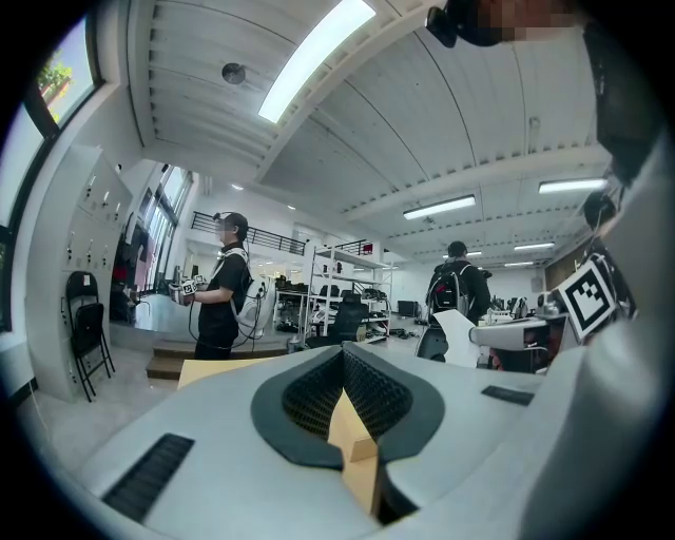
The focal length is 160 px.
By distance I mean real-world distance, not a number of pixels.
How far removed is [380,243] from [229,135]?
3943mm

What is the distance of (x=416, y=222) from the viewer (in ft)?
11.24

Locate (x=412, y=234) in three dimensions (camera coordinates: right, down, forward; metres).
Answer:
(2.014, -0.923, 4.101)

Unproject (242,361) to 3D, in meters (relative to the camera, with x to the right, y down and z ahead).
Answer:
(-0.457, 0.438, 0.620)

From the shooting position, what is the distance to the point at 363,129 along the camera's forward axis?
1424 millimetres

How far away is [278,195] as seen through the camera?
2.45m

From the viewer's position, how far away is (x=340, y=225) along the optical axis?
3491mm

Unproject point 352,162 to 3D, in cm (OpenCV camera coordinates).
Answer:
(18.4, -145.1, 195.9)

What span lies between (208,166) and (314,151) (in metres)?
1.55

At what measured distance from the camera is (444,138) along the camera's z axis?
1318 mm

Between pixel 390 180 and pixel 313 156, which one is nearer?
pixel 313 156

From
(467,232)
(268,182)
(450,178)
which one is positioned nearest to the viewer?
(450,178)

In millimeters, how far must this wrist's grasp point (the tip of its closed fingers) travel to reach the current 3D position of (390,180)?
2660

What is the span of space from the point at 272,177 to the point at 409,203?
2.46 m

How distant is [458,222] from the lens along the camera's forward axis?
10.122 feet

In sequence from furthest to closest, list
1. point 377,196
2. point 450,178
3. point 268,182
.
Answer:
1. point 377,196
2. point 268,182
3. point 450,178

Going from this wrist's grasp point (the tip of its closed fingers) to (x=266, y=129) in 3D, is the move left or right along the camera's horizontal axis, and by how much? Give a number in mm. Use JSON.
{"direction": "left", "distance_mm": 860}

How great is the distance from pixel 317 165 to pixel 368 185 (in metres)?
0.87

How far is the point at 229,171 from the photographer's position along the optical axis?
185.4cm

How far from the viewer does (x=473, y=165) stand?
154.8cm

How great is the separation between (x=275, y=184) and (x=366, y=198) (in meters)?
1.62

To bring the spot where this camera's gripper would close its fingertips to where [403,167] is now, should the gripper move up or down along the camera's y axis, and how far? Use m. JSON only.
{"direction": "up", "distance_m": 1.458}

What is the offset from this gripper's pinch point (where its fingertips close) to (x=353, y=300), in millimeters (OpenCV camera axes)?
(201, 407, 2160)

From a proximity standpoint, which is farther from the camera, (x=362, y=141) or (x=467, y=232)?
(x=467, y=232)

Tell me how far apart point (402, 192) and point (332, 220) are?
1.50 metres

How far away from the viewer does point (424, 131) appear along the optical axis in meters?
1.30

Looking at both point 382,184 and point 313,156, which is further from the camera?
point 382,184
